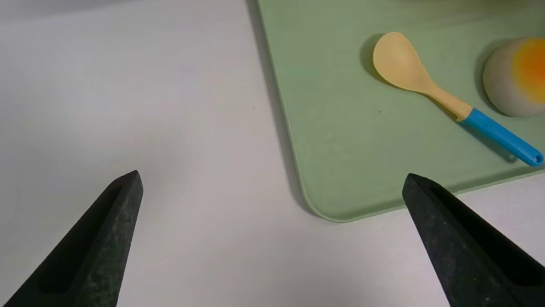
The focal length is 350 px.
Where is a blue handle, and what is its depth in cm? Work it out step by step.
Position in the image: (486, 126)
Edges: (468, 116), (543, 161)
Span in pixels = sqrt((543 - 468)^2 + (161 - 116)^2) = 87 px
Physical span ≈ 7.6 cm
Distance from the camera = focal length * physical span / span in pixels = 350 * 7.6 / 87 = 30.6 cm
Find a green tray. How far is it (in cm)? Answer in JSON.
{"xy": [372, 134], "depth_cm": 31.0}
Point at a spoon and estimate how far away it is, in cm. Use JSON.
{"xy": [399, 66], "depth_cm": 30.5}
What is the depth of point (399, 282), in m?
0.311
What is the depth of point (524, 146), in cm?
29.8
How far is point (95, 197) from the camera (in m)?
0.294
